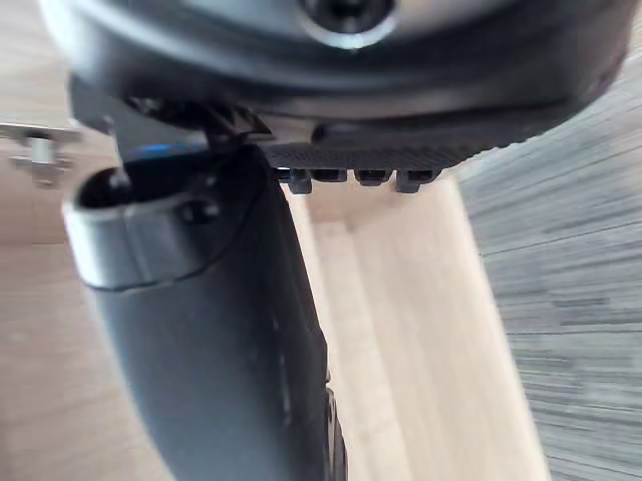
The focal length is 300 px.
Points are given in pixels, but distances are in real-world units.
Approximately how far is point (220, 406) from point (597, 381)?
0.713 m

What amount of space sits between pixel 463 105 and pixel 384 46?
0.018 m

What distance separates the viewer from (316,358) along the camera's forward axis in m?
0.068

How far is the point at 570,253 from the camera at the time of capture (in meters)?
0.544

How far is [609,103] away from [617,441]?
572 millimetres

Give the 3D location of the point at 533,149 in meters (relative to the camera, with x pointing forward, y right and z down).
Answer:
(0.577, 0.392, -0.184)

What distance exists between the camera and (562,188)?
546 mm

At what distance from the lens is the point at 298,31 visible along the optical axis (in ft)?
0.136

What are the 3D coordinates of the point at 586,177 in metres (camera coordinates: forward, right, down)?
(0.518, 0.445, -0.117)

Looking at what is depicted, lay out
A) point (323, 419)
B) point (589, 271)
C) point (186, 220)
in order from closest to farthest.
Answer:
point (186, 220)
point (323, 419)
point (589, 271)

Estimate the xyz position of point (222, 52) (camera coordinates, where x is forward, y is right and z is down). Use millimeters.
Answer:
(42, -15, -27)

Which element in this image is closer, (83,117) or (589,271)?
(83,117)

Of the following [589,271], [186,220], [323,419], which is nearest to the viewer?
[186,220]

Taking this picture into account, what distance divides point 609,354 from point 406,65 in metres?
0.692

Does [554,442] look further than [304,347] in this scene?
Yes

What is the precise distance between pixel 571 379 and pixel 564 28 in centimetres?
71.9

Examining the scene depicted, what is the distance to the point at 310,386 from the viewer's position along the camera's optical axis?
64mm

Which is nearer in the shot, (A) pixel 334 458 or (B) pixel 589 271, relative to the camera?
(A) pixel 334 458

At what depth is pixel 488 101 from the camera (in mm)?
51

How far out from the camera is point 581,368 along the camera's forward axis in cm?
54.3

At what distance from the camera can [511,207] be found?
2.021ft

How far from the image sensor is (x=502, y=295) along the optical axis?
0.642 meters

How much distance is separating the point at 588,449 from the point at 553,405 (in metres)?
0.086
